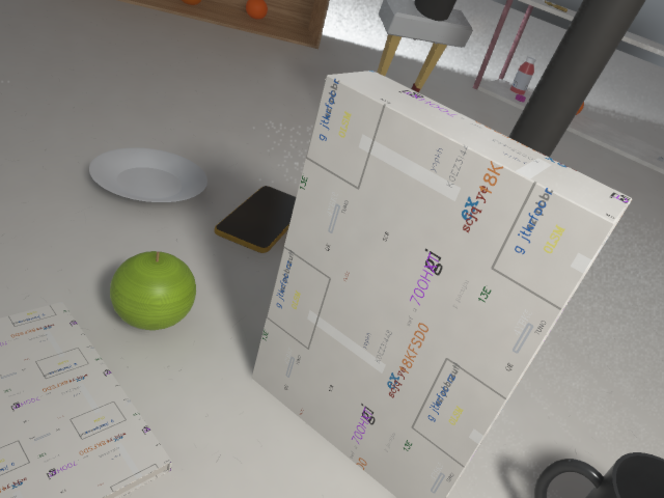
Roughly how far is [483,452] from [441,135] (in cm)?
33.3

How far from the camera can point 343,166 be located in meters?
0.381

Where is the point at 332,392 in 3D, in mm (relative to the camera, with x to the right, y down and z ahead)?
(1, 121, 462)

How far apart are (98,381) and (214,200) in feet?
1.146

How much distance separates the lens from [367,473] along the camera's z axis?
46.8 centimetres

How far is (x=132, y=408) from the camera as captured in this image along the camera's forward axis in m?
0.455

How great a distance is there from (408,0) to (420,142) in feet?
1.584

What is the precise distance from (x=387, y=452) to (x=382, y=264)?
0.544 ft

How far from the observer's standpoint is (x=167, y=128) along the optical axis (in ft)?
3.010

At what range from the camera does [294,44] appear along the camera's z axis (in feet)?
5.128

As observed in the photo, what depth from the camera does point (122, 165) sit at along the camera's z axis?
2.529 feet

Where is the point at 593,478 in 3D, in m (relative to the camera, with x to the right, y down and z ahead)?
(0.199, 0.175, 0.404)

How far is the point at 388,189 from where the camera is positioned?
365mm

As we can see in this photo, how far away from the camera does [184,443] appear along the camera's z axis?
0.454 meters

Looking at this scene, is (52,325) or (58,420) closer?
(58,420)

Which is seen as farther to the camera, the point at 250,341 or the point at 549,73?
the point at 250,341

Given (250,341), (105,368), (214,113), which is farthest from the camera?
(214,113)
